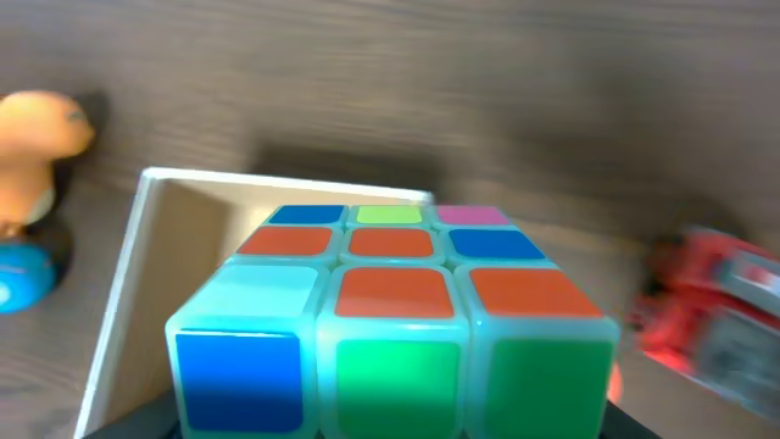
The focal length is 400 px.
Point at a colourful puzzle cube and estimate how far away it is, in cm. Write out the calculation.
Pixel: (391, 321)
Edge pixels: (317, 352), (466, 352)
Size in the image = 466 - 317 = 149 px
True size: about 1.9 cm
Depth = focal length * true size / size in the image = 400 * 1.9 / 149 = 5.1 cm
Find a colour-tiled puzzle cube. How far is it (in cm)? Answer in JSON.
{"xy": [345, 342], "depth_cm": 5.0}
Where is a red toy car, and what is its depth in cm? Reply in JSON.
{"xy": [705, 316], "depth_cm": 22.5}
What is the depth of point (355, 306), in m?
0.05
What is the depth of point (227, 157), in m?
0.36
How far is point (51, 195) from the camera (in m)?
0.36
